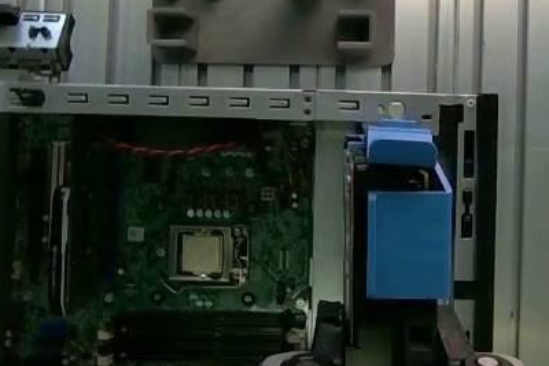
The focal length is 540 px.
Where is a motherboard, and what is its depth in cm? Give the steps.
Position in the image: (165, 228)
Edge pixels: (13, 265), (309, 270)
Size in the image = √((309 − 13)² + (270 − 265)²) = 296 px
True size ≈ 24.1 cm
Depth = focal length × true size / size in the image = 540 × 24.1 / 296 = 44.0 cm
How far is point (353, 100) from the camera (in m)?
0.298
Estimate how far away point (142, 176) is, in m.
0.446
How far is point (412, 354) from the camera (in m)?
0.125
